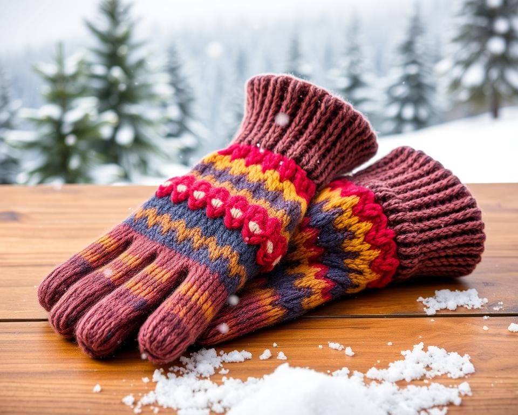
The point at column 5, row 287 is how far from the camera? It's 52.4 centimetres away.
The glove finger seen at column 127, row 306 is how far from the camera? It's 44.6 centimetres away.
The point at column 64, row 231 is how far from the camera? It's 63.0 centimetres away.
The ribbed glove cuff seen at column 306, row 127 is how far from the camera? It's 53.5 centimetres away.
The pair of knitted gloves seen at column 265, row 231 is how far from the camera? It's 47.7 centimetres away.
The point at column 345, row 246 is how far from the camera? It's 50.6 centimetres away.
